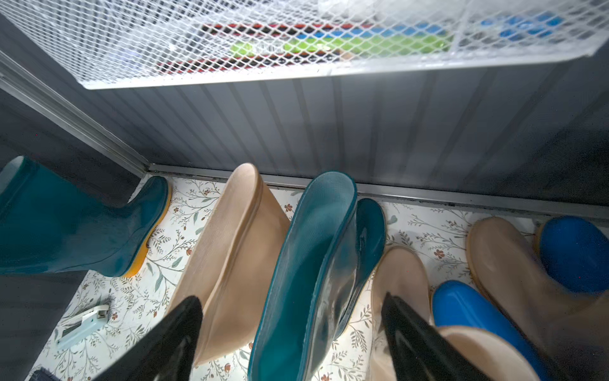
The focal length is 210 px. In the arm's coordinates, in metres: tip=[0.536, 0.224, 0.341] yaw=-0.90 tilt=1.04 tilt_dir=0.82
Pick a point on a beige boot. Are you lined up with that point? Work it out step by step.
Beige boot: at (227, 275)
Going straight down, the gripper lands at: (318, 316)
Offset right in the picture ~ -0.078 m
Offset up in the picture ~ 0.029 m
Picture right, in the arm's axes = (cos(yaw), sin(yaw)) = (cos(-0.90), sin(-0.90)) = (0.622, -0.783)
Picture up, in the arm's axes = (-sin(yaw), cos(yaw)) = (0.783, 0.622)
Move = offset right * picture right + offset up * picture up = -0.078 * (0.622, -0.783) + 0.029 * (0.783, 0.622) = (-0.026, 0.079) m
New position = tip + move = (0.536, 0.224) + (-0.026, 0.079) = (0.510, 0.303) m
Distance to move = sqrt((-0.026)**2 + 0.079**2) = 0.083 m
Lined up (within 0.02 m)? 0.083 >= 0.02, so no
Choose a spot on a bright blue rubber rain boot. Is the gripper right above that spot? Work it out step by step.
Bright blue rubber rain boot: at (460, 307)
Going straight down, the gripper lands at: (318, 316)
Offset right in the picture ~ 0.167 m
Offset up in the picture ~ 0.019 m
Picture right, in the arm's axes = (cos(yaw), sin(yaw)) = (cos(-0.90), sin(-0.90)) = (0.622, -0.783)
Picture up, in the arm's axes = (-sin(yaw), cos(yaw)) = (0.783, 0.622)
Move = offset right * picture right + offset up * picture up = 0.167 * (0.622, -0.783) + 0.019 * (0.783, 0.622) = (0.119, -0.119) m
New position = tip + move = (0.536, 0.224) + (0.119, -0.119) = (0.655, 0.105) m
Distance to move = sqrt(0.119**2 + (-0.119)**2) = 0.168 m
Lined up (within 0.02 m)? 0.168 >= 0.02, so no
